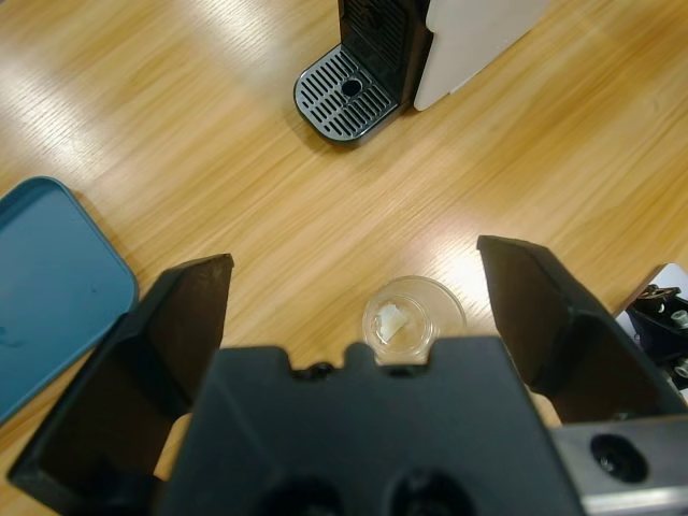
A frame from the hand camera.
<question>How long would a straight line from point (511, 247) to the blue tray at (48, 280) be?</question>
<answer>15.2 in.</answer>
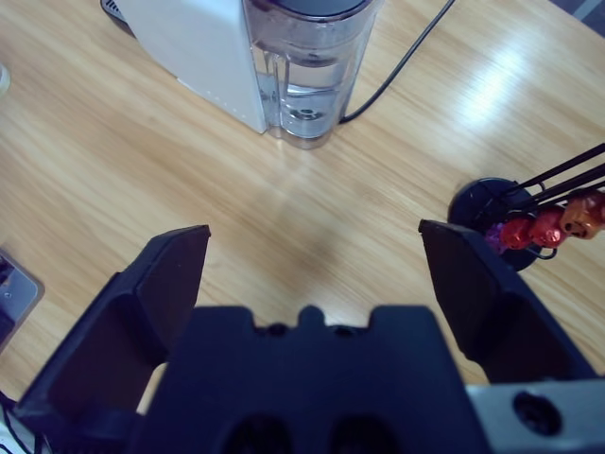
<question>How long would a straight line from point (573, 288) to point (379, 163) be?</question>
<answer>10.4 in.</answer>
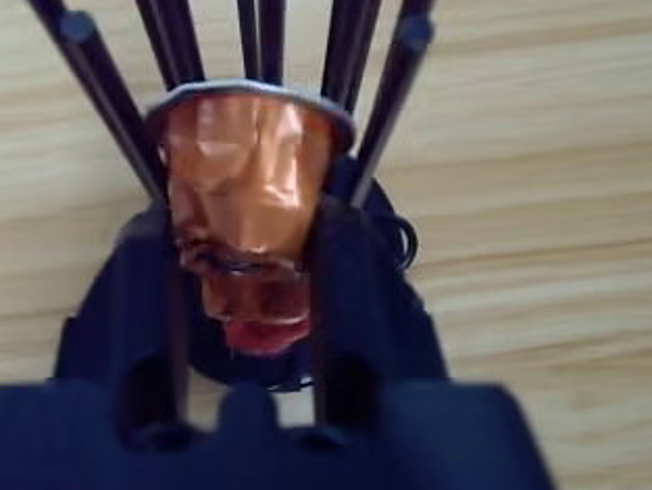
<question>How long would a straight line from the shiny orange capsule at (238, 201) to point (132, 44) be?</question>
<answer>8.2 in.</answer>
